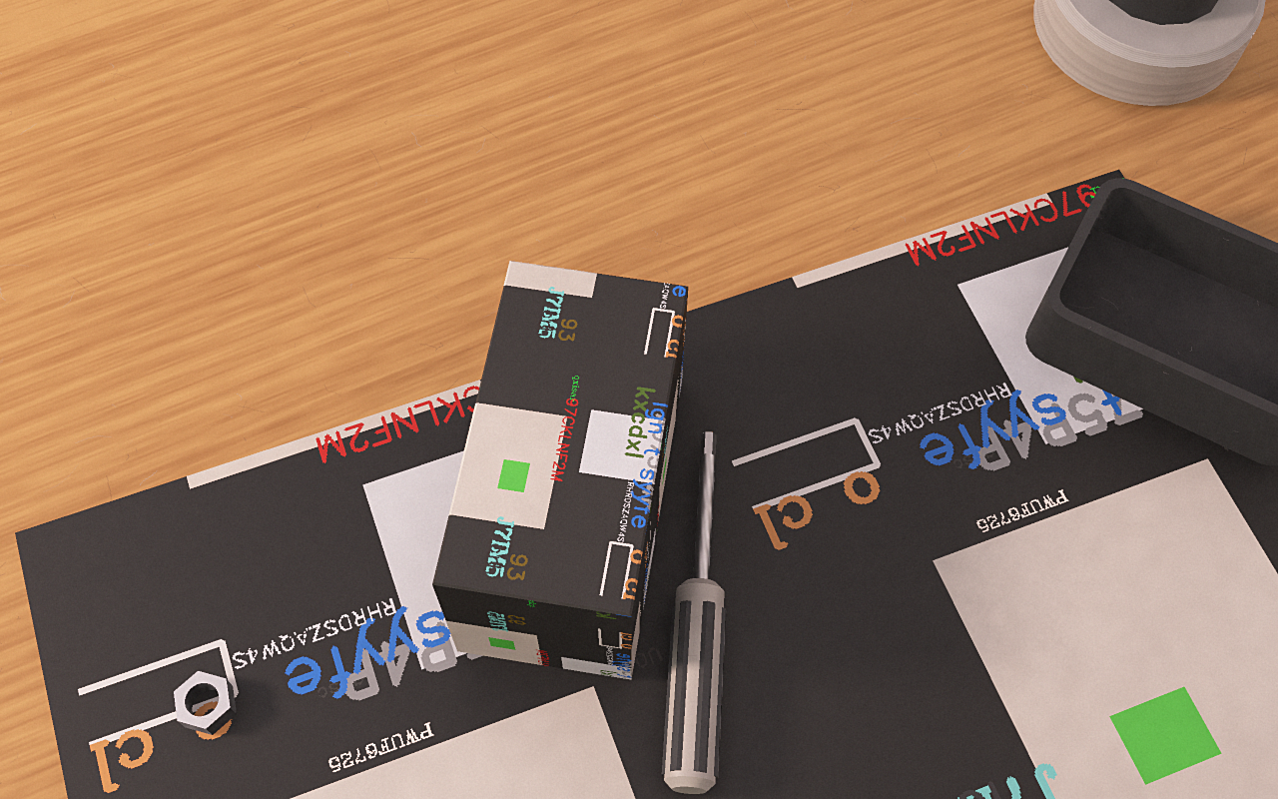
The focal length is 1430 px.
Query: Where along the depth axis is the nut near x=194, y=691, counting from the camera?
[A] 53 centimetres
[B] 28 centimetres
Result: A
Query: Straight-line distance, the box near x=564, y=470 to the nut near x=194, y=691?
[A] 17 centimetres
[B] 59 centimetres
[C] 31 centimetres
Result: A
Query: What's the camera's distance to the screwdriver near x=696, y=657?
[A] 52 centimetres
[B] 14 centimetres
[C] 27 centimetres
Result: A
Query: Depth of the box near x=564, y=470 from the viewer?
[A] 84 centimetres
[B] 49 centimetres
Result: B
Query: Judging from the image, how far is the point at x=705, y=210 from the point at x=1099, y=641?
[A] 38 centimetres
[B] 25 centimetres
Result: B
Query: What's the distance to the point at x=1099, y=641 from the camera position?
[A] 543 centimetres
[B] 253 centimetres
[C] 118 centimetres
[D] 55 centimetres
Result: D
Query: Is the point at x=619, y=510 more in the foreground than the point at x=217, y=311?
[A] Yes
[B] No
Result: A
